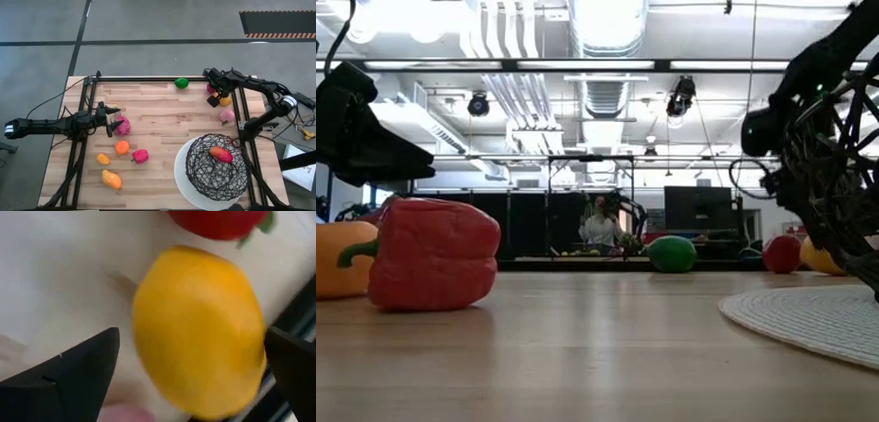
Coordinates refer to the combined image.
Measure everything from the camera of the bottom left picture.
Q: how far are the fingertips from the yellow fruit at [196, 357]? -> around 0.9 centimetres
